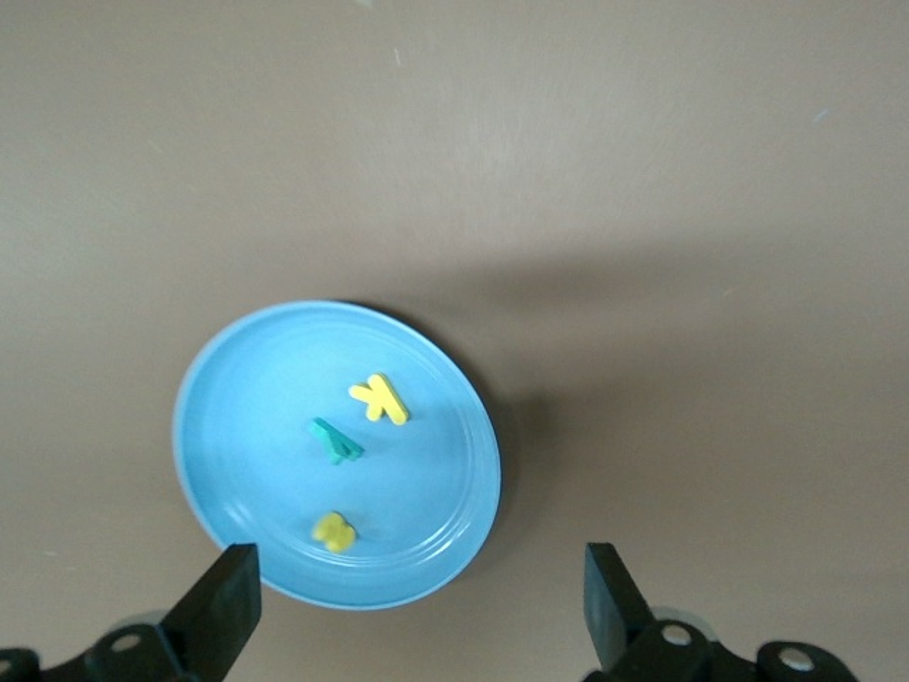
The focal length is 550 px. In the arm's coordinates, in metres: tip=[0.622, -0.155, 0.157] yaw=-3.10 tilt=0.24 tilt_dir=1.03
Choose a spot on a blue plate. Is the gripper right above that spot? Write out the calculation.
Blue plate: at (243, 441)
Spot straight below the gripper: (472, 390)
Offset right in the image ≈ -0.146 m
Offset up in the image ≈ -0.045 m
Image right, in the arm's axes = (cos(yaw), sin(yaw)) = (cos(-3.10), sin(-3.10)) = (-0.999, -0.042)
Image up, in the arm's axes = (-sin(yaw), cos(yaw)) = (0.042, -0.999)
Move = offset right × image right + offset up × image up = -0.146 × (-0.999, -0.042) + (-0.045) × (0.042, -0.999) = (0.144, 0.051) m
Goal = tip + move = (0.622, -0.155) + (0.144, 0.051) = (0.766, -0.104) m
Distance to move = √(0.144² + 0.051²) = 0.153 m
Lined up (within 0.02 m)? 0.153 ≥ 0.02, so no
